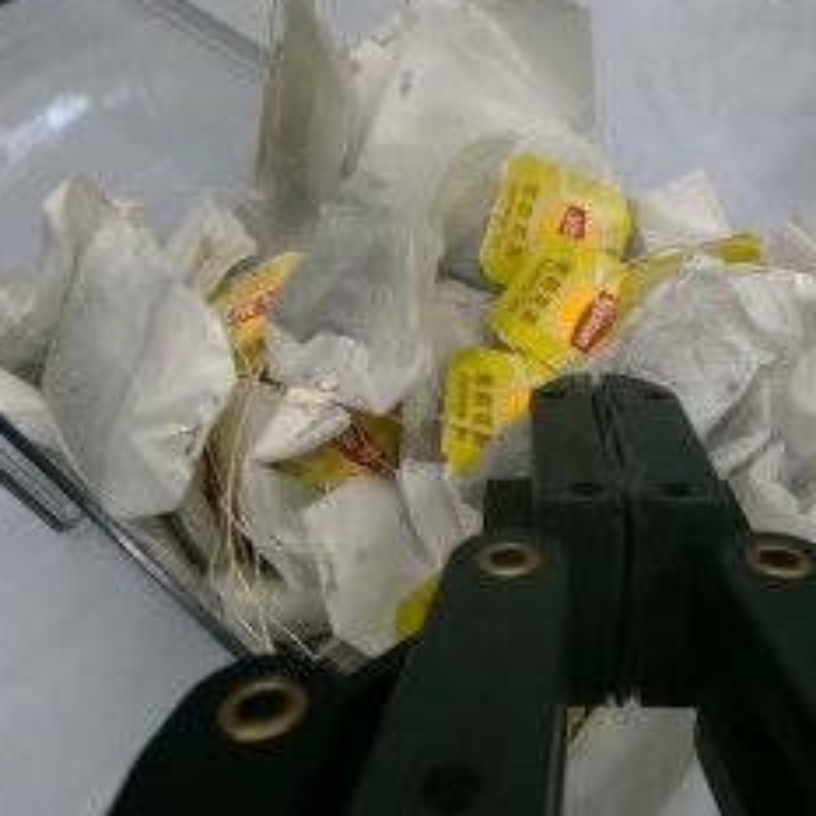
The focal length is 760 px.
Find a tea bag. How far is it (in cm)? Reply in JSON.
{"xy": [138, 379], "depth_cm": 12.6}
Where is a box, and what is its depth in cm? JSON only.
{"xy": [85, 75], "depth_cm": 25.6}
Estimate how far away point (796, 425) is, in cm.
13.1
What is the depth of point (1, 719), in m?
0.153
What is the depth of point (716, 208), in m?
0.171
